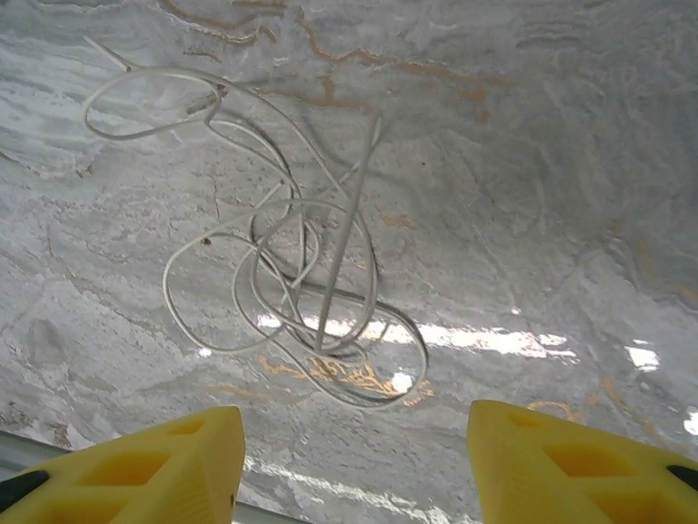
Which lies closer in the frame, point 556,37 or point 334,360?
point 556,37

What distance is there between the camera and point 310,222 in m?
0.166

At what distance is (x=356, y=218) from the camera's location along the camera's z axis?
15.9 cm

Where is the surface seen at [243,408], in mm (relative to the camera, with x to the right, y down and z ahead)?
(-51, 69, 201)

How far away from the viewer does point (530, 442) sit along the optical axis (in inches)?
2.80

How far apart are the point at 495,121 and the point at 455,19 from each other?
3.4cm

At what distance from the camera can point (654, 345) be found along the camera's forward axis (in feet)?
0.436

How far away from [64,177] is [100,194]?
0.95 inches

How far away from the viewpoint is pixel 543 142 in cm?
13.1

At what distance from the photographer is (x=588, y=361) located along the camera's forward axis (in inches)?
5.56

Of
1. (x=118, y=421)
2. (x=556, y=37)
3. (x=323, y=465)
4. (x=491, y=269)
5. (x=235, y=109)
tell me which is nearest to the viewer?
(x=556, y=37)

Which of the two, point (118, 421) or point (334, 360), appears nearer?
point (334, 360)

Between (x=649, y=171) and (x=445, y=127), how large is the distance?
0.201 ft

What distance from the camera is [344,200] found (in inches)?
6.25

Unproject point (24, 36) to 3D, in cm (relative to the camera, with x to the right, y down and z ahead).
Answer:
(-15.1, -10.5, 19.6)

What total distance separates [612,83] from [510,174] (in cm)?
3.6

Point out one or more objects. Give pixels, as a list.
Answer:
- pale cable (300, 273)

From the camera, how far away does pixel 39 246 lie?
22.6 centimetres
